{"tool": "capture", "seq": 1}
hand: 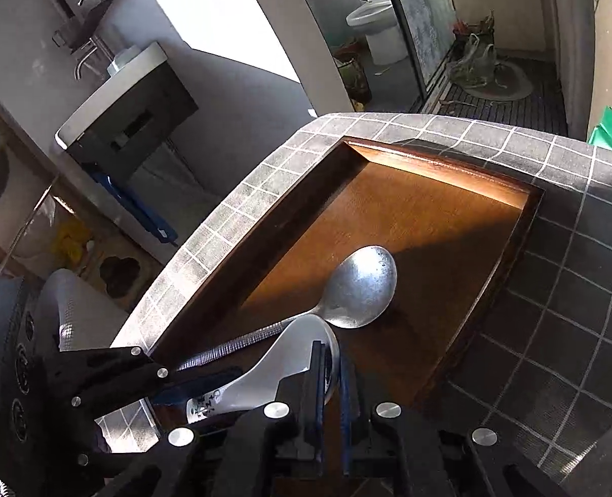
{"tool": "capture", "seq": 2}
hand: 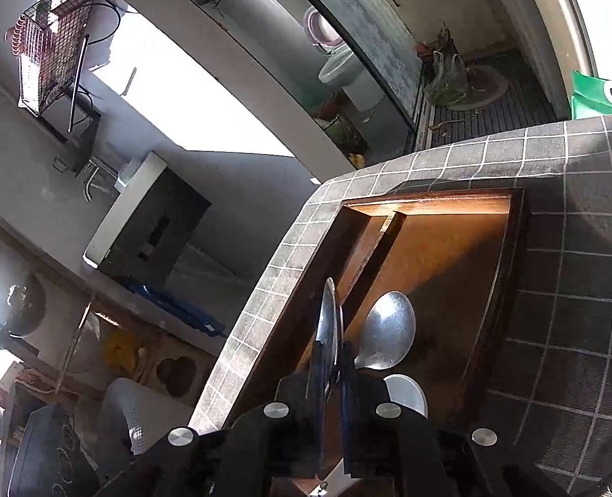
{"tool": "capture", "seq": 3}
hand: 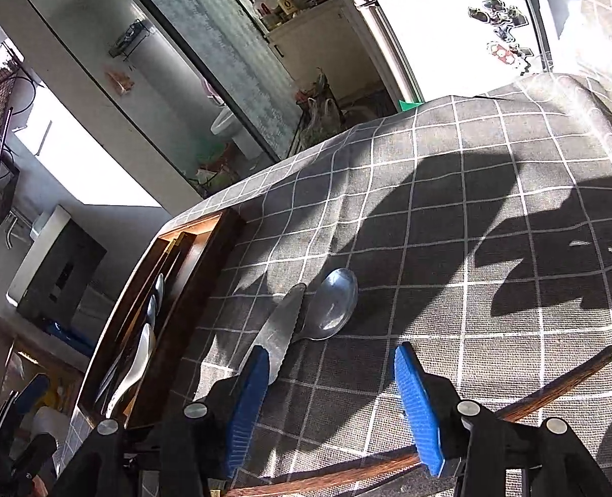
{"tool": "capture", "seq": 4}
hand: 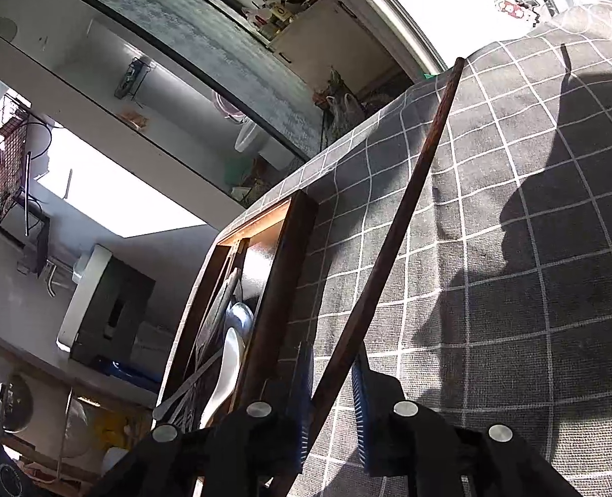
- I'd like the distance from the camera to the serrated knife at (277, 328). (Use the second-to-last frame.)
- That's 8.5 inches.
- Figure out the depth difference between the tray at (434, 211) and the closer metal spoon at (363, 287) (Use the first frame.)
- Estimated 1.2 inches.
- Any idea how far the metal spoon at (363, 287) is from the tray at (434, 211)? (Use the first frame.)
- Estimated: 3.1 inches.
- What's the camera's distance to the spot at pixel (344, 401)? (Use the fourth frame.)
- 6.6 inches.
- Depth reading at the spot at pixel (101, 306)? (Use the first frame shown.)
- Close to 28.4 inches.
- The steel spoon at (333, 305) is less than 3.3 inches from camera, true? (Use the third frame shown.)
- nope
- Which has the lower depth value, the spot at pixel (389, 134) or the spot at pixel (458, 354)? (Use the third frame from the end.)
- I'd say the spot at pixel (458, 354).
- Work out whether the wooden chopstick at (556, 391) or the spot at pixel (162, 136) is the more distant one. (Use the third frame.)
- The spot at pixel (162, 136) sits farther back.
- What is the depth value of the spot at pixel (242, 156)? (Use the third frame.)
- Roughly 89.7 inches from the viewpoint.
